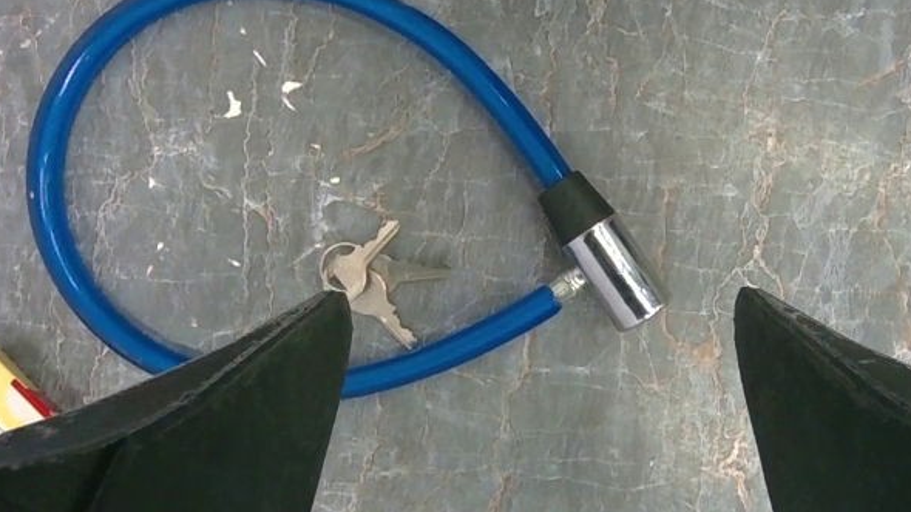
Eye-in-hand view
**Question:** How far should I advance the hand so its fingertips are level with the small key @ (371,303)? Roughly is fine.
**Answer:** 6 cm

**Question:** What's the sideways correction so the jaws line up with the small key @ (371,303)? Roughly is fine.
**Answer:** 7 cm to the left

